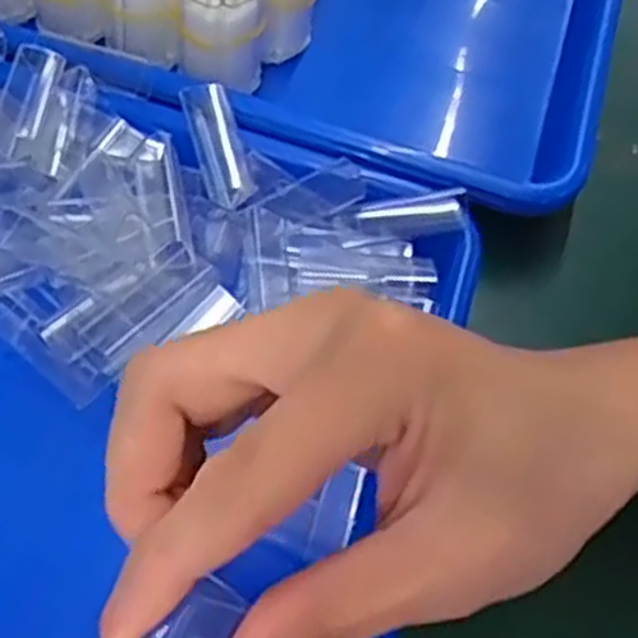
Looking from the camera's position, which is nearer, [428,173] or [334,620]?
[334,620]

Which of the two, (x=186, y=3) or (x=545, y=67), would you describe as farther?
(x=545, y=67)

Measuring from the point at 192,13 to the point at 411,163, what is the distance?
115 mm

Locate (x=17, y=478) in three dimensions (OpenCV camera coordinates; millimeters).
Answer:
(-114, 60, 353)

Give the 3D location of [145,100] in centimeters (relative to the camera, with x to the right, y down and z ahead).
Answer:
(-7.7, -9.7, 40.0)

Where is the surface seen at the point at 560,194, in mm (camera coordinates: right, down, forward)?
(102, -53, 401)

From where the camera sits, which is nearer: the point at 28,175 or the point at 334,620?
the point at 334,620

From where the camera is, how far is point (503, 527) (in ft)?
0.73

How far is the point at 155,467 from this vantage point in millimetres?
216

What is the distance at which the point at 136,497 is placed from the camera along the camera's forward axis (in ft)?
0.71

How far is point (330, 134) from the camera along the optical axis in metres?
0.40

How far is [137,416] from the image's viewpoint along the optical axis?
215 mm

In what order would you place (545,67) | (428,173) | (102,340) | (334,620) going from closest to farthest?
(334,620), (102,340), (428,173), (545,67)

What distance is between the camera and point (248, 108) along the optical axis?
15.89 inches

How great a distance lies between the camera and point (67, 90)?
394 millimetres

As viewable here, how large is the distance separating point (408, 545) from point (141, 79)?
258mm

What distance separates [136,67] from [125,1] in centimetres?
3.1

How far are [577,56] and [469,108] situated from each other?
0.329 feet

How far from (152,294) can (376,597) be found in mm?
178

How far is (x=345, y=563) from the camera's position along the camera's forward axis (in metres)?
0.22

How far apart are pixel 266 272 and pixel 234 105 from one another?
8.2 centimetres

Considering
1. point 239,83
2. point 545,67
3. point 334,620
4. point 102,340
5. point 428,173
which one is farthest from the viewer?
point 545,67

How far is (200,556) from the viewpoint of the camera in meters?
0.20
